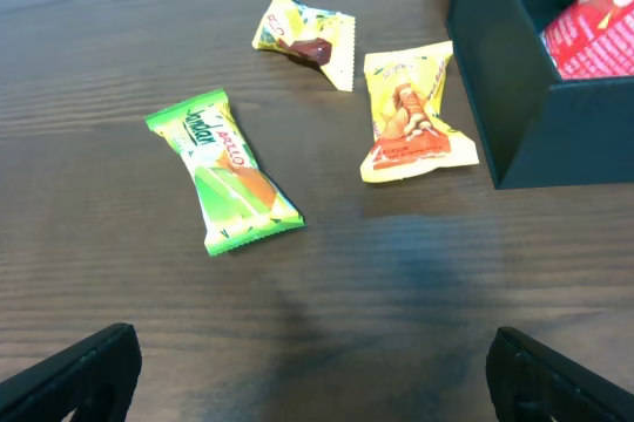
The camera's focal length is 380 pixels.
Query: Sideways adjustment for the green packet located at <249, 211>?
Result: Left: 0.033 meters
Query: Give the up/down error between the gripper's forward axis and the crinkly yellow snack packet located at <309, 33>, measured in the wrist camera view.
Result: Up: 0.067 meters
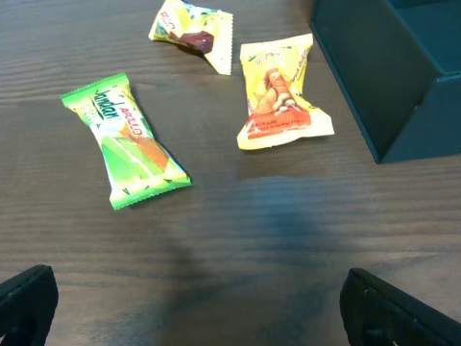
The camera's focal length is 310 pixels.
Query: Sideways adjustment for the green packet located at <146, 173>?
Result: Left: 0.033 meters
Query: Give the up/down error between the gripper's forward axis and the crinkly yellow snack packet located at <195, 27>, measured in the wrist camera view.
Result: Up: 0.067 meters
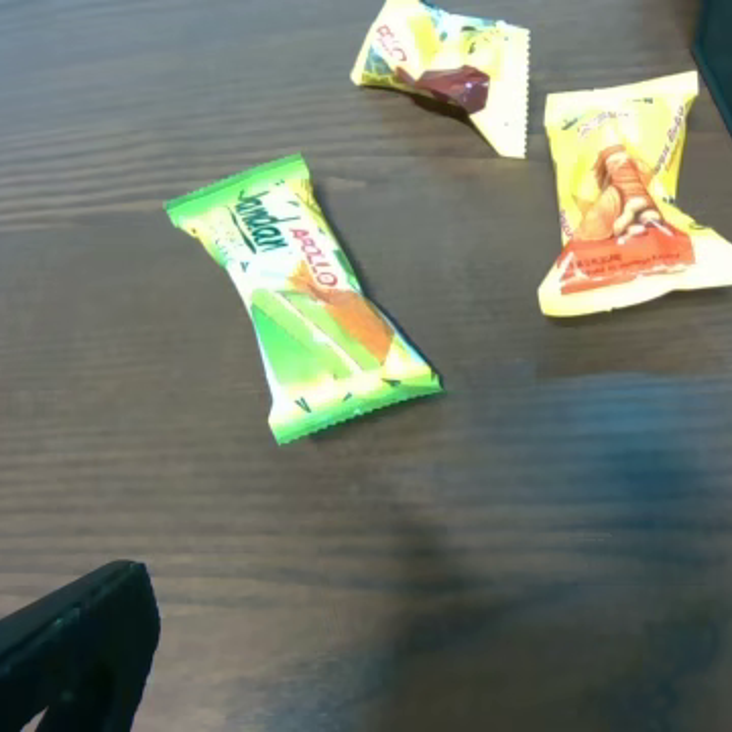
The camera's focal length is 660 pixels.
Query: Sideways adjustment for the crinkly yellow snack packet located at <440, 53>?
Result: Left: 0.005 meters
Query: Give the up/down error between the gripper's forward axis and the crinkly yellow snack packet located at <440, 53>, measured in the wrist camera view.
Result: Up: 0.069 meters
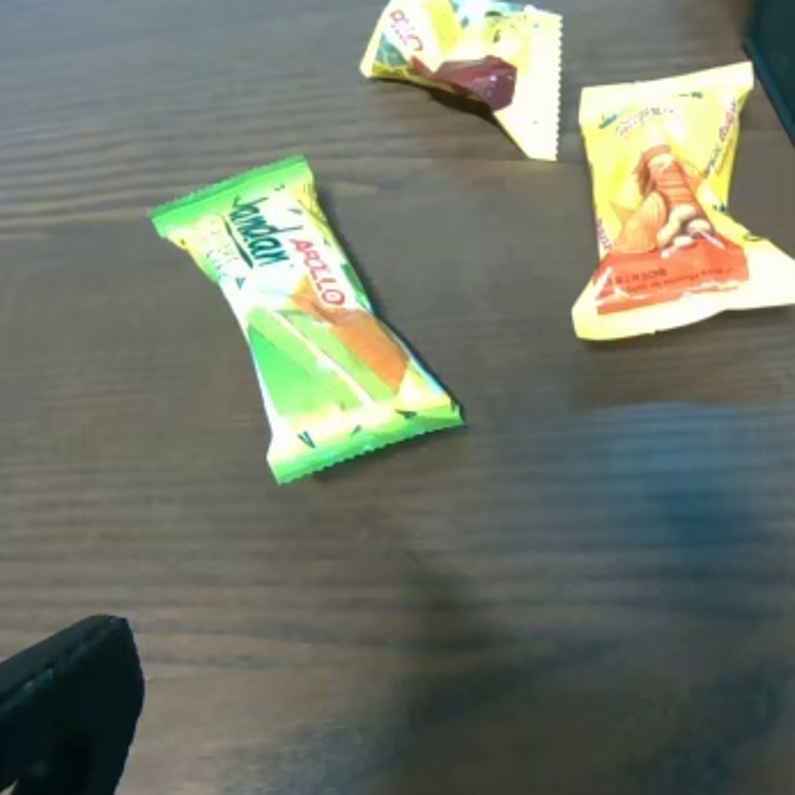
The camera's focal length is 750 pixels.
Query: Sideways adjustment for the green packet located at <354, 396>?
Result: Left: 0.033 meters
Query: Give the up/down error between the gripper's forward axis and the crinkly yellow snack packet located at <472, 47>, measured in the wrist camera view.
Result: Up: 0.067 meters
